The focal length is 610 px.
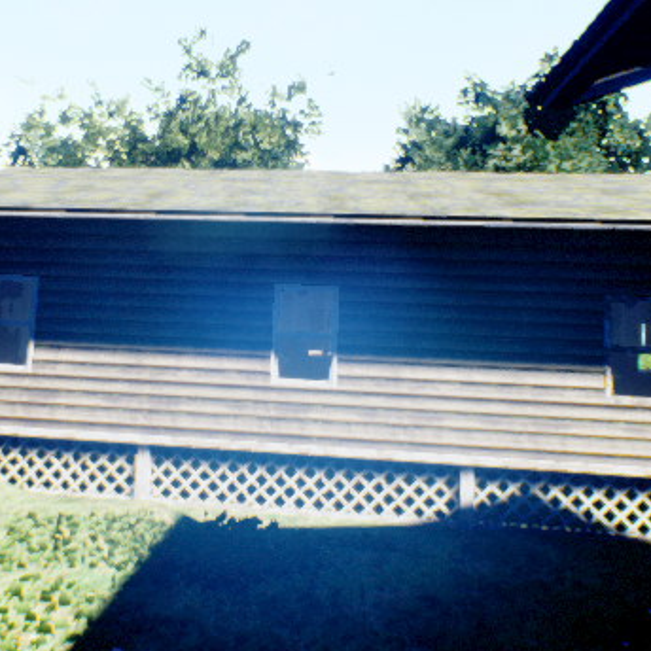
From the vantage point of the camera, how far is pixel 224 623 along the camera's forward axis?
14.7ft

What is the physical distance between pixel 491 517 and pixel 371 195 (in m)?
5.54

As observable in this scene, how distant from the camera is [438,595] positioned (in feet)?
17.2

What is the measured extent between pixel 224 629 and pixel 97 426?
6139 mm

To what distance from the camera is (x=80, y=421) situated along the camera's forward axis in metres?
9.74

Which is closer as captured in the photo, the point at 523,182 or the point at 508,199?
the point at 508,199

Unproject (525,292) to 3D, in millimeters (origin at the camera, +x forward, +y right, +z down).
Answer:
(9620, 3020, -563)

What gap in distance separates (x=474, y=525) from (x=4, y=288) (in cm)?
1131

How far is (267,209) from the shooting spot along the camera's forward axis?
28.3 ft

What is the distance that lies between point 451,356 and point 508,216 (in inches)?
94.7

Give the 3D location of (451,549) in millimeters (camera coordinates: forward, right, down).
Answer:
(8715, 1635, 2943)

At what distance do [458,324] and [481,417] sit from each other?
56.0 inches

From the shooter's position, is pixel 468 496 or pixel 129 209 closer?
pixel 129 209

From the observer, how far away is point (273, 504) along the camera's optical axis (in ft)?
32.1

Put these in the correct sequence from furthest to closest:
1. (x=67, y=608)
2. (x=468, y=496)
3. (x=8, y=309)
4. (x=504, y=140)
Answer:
1. (x=504, y=140)
2. (x=8, y=309)
3. (x=468, y=496)
4. (x=67, y=608)

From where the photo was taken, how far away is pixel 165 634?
425 centimetres

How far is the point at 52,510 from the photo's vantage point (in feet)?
21.8

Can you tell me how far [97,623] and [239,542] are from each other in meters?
2.02

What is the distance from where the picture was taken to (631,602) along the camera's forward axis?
5413 millimetres

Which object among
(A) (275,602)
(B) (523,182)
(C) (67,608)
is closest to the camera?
(C) (67,608)

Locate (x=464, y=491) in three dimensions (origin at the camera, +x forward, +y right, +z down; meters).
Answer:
(9.64, 2.03, 2.41)

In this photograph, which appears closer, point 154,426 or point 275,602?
point 275,602

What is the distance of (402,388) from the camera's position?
9.66 metres
